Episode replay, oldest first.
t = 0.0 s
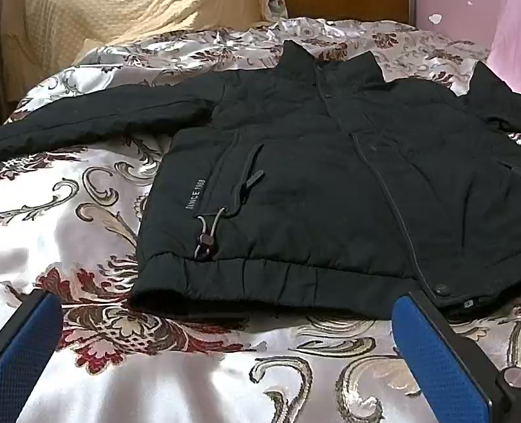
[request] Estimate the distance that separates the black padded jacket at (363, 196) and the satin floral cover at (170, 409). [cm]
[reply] 27.5 cm.
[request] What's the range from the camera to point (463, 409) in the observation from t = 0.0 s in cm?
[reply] 7.3 cm.
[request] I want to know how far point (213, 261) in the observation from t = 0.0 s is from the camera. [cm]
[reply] 28.8 cm.
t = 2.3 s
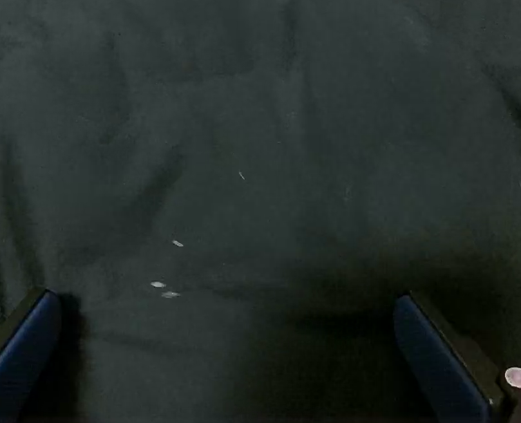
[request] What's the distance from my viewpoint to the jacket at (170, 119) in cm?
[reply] 13.1 cm.
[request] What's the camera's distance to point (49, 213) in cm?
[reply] 10.7 cm.
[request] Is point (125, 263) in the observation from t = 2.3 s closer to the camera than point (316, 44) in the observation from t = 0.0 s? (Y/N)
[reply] Y.
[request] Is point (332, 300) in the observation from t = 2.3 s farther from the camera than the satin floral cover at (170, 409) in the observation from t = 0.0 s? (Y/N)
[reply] N.
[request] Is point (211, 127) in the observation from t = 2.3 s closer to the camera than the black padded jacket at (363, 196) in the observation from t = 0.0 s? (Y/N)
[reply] Y.
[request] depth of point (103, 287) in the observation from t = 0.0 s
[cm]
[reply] 28.0 cm.
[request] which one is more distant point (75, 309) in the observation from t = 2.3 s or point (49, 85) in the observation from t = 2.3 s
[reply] Point (49, 85) in the observation from t = 2.3 s.
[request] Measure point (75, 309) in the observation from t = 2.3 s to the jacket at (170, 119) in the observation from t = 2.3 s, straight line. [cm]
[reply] 7.0 cm.
